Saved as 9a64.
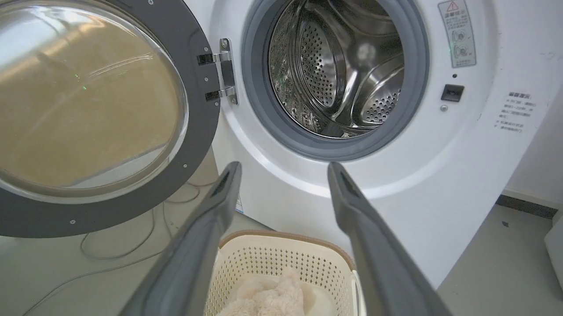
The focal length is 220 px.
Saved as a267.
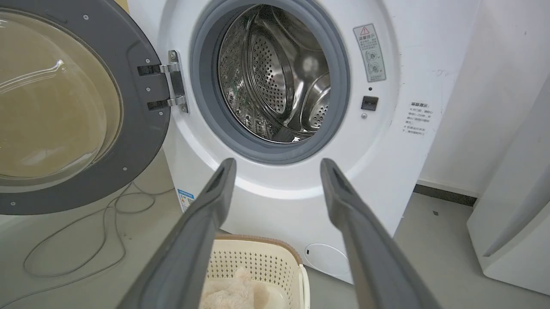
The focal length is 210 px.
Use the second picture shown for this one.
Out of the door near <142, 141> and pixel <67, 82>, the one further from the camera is the door near <142, 141>.
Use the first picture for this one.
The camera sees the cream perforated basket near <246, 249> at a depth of 0.52 m.
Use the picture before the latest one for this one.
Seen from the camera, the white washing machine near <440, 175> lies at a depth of 0.33 m.
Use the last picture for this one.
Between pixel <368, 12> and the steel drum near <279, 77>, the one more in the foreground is pixel <368, 12>.
